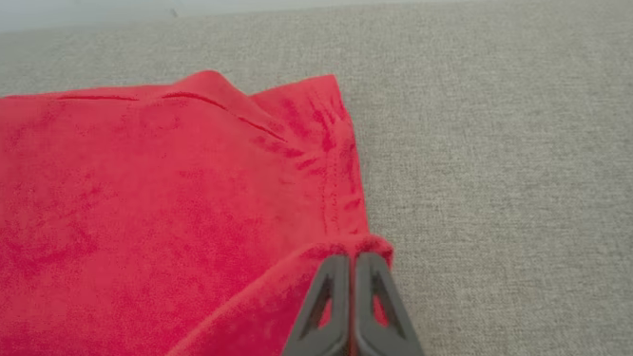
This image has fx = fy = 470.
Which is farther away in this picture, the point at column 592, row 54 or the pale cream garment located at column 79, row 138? I don't see any pale cream garment in this image.
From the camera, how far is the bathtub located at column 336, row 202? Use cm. I can't find the bathtub in this picture.
